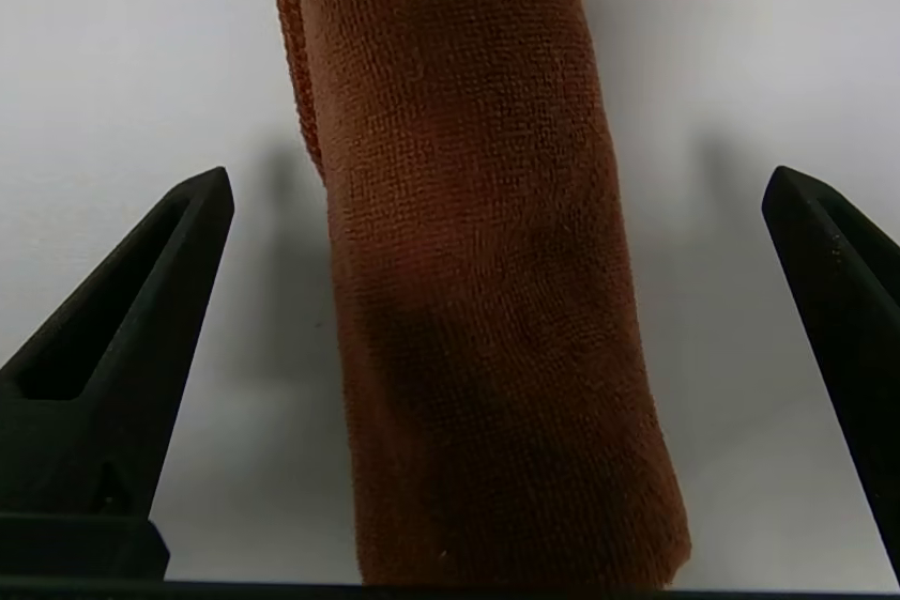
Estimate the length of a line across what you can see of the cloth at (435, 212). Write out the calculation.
Real span ≈ 5.5 cm
Edges: (329, 228), (617, 186)
Apparent span = √((617 - 329)² + (228 - 186)²) = 291 px
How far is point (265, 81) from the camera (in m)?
0.169
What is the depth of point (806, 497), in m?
0.183
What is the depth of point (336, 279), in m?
0.134
